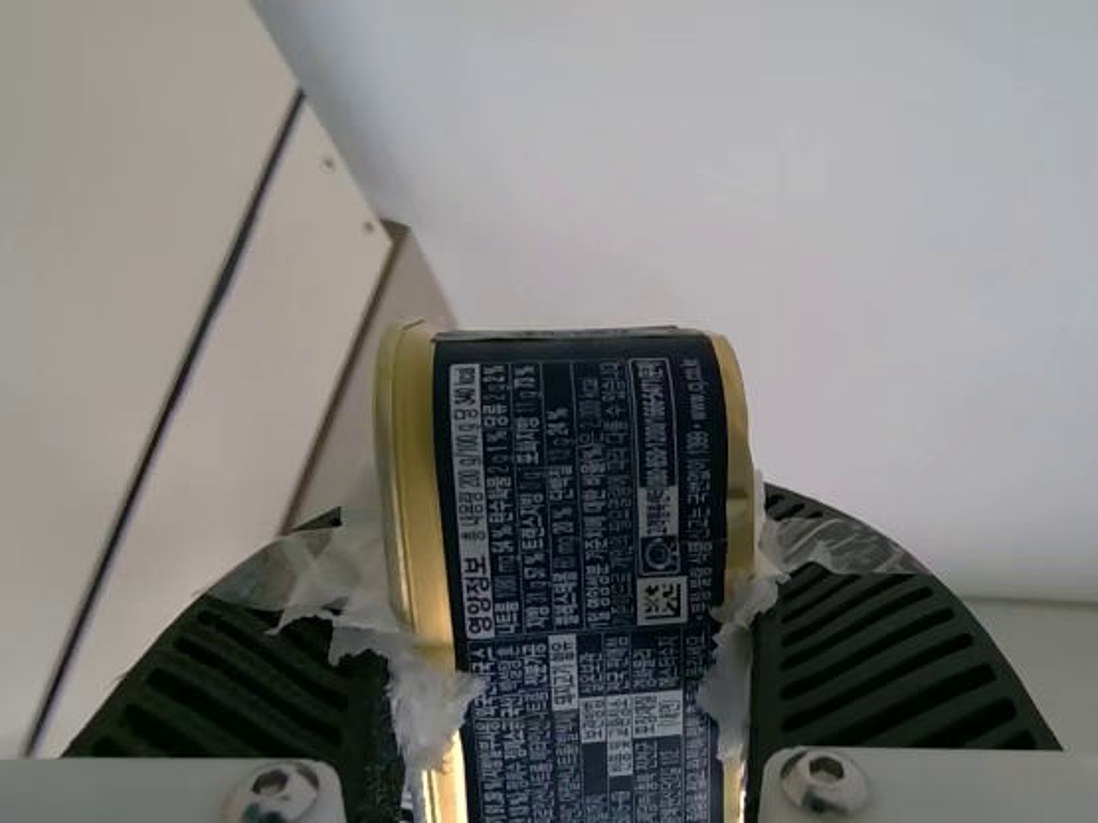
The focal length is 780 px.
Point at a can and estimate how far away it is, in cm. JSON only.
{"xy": [568, 519], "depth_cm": 9.7}
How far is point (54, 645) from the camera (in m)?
0.567
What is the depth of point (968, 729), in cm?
7.8
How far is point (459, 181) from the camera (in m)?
0.737
